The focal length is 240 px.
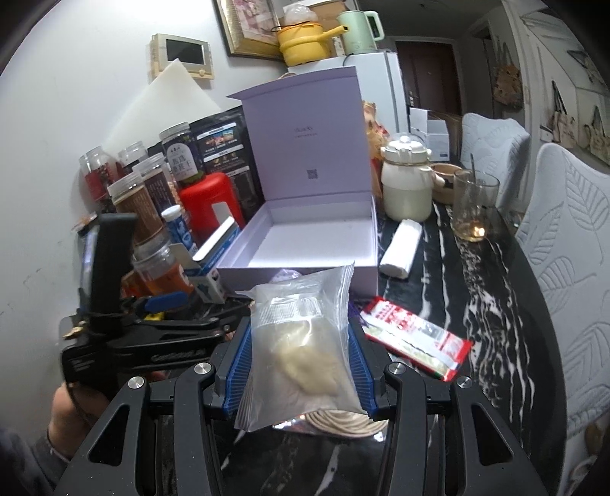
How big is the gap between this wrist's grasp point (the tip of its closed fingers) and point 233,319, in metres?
0.074

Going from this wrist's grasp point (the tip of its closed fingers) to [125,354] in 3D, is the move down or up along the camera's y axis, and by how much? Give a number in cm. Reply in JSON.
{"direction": "down", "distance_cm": 2.1}

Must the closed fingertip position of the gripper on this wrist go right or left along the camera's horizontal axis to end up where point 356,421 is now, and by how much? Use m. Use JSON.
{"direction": "right", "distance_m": 0.048}

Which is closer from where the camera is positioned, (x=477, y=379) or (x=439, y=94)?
(x=477, y=379)

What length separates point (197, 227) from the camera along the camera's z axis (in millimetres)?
384

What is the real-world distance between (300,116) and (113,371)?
441mm

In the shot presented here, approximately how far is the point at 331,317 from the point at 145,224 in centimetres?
31.1

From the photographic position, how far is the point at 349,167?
40.4cm

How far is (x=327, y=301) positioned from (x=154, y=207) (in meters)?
0.318

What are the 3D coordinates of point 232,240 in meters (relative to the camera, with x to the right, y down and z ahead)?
(-0.111, -0.033, 0.371)

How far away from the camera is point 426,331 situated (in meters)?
0.224

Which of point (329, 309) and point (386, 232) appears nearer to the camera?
point (329, 309)

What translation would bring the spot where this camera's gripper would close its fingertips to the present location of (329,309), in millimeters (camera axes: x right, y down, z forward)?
(13, -12, -16)

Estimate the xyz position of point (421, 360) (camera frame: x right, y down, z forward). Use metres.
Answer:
(0.123, 0.102, 0.200)

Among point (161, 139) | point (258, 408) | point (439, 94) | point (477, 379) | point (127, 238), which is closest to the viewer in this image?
point (258, 408)

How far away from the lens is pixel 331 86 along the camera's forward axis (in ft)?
1.055

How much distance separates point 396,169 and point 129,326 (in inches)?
16.19

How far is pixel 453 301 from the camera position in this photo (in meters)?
0.254

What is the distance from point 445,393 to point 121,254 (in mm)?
183

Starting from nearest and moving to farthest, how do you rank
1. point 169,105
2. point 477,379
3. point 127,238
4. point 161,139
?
point 127,238, point 477,379, point 161,139, point 169,105

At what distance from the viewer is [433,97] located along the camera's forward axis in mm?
2525

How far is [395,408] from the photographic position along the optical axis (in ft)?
0.192

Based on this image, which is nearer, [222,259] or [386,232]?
[222,259]

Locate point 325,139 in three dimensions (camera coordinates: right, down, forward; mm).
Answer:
(45, -218, 384)

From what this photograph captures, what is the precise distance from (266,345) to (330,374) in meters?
0.032

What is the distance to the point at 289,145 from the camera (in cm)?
40.5

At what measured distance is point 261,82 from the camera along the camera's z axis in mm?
808
